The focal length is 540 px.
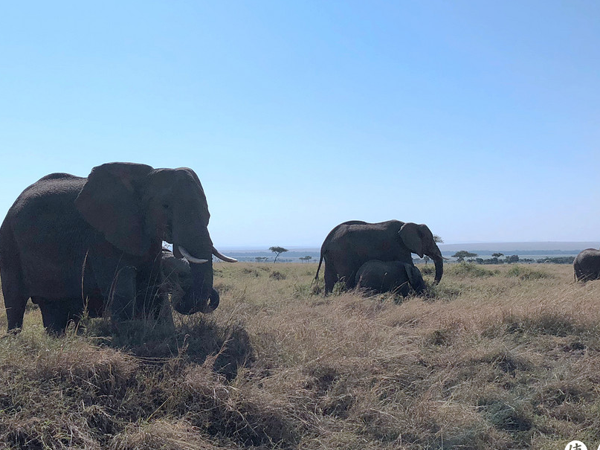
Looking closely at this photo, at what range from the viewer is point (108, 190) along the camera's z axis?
6.46 meters

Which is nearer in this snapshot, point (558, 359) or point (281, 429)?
point (281, 429)

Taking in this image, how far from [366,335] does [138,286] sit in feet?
9.34

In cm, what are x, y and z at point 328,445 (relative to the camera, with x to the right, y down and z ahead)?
(22, 176, 432)

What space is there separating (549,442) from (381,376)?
5.04ft

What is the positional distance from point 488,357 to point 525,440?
153 centimetres

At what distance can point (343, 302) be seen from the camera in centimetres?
959

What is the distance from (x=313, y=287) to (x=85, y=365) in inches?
392

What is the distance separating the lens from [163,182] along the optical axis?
633 cm

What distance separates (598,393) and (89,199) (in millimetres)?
5934

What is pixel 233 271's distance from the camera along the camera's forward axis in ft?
74.8

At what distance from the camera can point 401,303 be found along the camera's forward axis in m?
10.5

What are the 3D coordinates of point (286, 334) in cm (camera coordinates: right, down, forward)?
(-15, 123, 609)

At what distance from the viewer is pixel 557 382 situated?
5.64m

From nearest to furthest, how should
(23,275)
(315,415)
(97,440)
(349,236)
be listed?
(97,440) < (315,415) < (23,275) < (349,236)

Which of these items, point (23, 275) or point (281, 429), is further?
point (23, 275)

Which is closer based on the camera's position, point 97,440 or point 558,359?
point 97,440

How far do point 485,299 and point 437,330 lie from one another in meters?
3.58

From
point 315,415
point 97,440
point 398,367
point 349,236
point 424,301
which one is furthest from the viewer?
point 349,236

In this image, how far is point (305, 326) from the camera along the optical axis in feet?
21.9

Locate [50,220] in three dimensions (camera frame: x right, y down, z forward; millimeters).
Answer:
(-3030, -53, 6538)

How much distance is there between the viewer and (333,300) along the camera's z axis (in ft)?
33.4

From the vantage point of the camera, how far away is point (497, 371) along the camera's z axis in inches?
233
